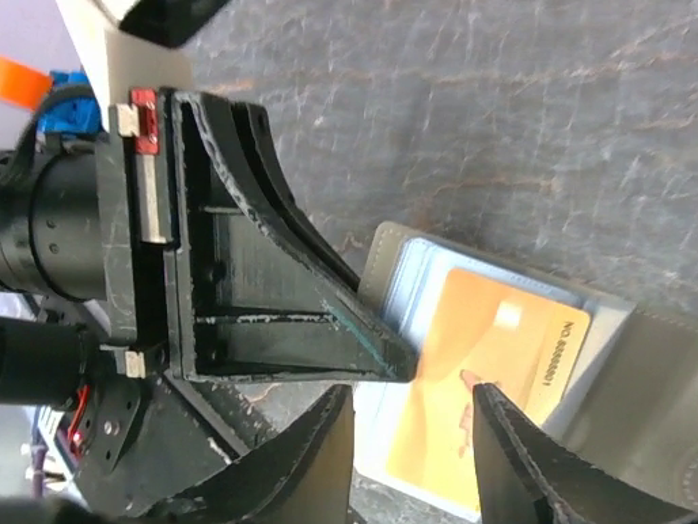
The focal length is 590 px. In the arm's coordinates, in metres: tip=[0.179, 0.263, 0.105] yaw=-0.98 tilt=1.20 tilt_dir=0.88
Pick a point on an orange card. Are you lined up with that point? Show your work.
Orange card: at (477, 333)
Spot straight below the gripper: (548, 413)
Offset right in the image ≈ -0.020 m
Offset up in the image ≈ 0.030 m
Image right, in the arm's axes = (cos(yaw), sin(yaw)) = (cos(-0.98), sin(-0.98)) = (0.557, -0.830)
Image up, in the arm's axes = (-sin(yaw), cos(yaw)) = (0.830, 0.557)
Move = offset right × image right + offset up × image up = -0.020 × (0.557, -0.830) + 0.030 × (0.830, 0.557) = (0.014, 0.033) m
Goal = tip + move = (0.179, 0.263) + (0.014, 0.033) = (0.193, 0.296) m
Length of the move = √(0.014² + 0.033²) = 0.036 m
Lined up (within 0.02 m)? 0.036 ≥ 0.02, so no
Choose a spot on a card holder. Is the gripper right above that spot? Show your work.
Card holder: at (667, 369)
Spot straight below the gripper: (548, 413)
Offset right in the image ≈ 0.041 m
Offset up in the image ≈ 0.013 m
Image right, in the arm's axes = (cos(yaw), sin(yaw)) = (cos(-0.98), sin(-0.98)) = (0.557, -0.830)
Image up, in the arm's axes = (-sin(yaw), cos(yaw)) = (0.830, 0.557)
Move = offset right × image right + offset up × image up = 0.041 × (0.557, -0.830) + 0.013 × (0.830, 0.557) = (0.034, -0.027) m
Goal = tip + move = (0.179, 0.263) + (0.034, -0.027) = (0.213, 0.236) m
Length of the move = √(0.034² + (-0.027)²) = 0.043 m
Lined up (within 0.02 m)? 0.043 ≥ 0.02, so no
